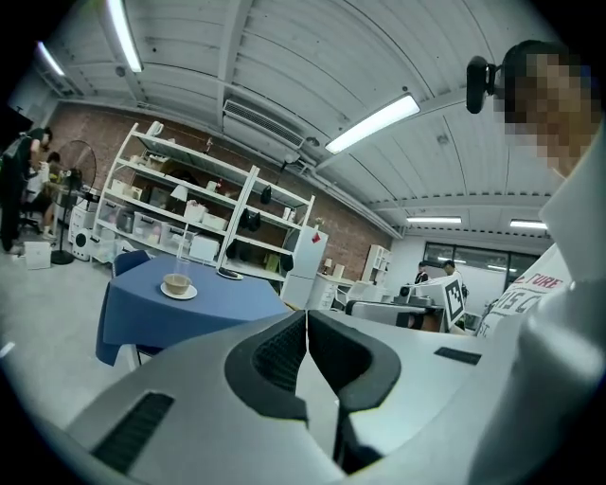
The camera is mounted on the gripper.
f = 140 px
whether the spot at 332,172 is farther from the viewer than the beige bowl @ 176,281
yep

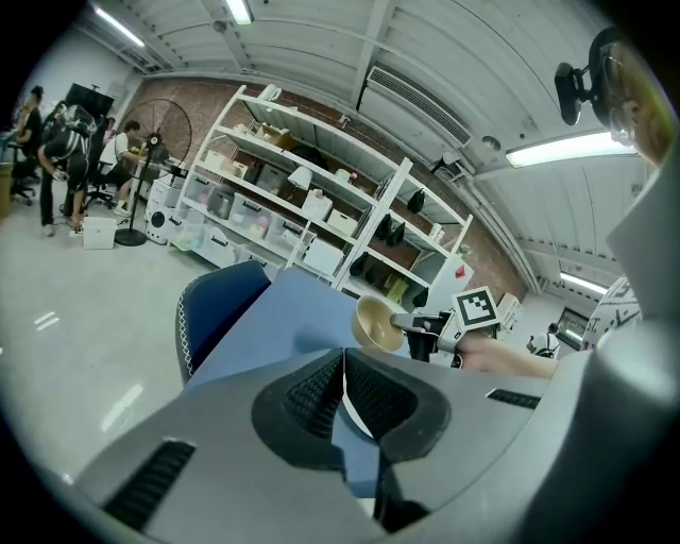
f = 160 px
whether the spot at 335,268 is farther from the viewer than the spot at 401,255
nope

